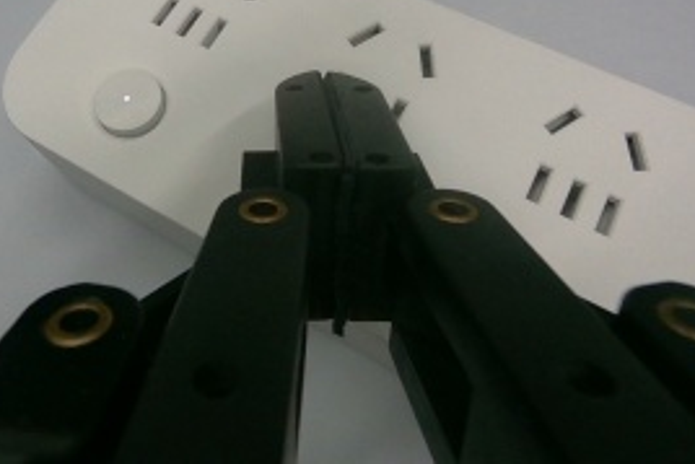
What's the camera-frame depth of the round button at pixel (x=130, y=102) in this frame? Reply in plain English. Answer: It's roughly 0.119 m from the lens.
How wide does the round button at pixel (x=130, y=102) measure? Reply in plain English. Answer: Best guess: 0.015 m.
